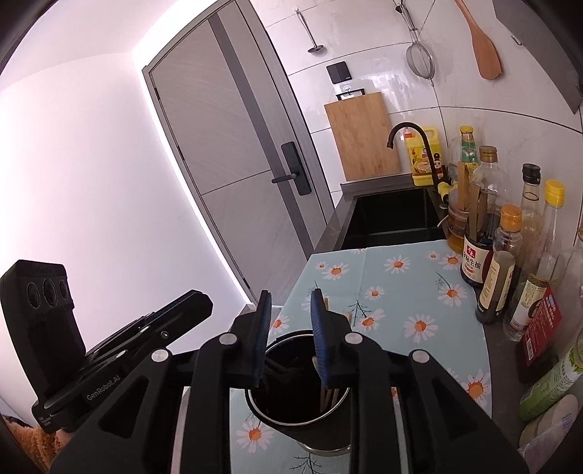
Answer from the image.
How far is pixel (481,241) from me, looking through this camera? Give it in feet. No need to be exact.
about 1 ft
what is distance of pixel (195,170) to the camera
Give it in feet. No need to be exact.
about 4 ft
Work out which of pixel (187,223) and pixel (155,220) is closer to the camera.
pixel (155,220)
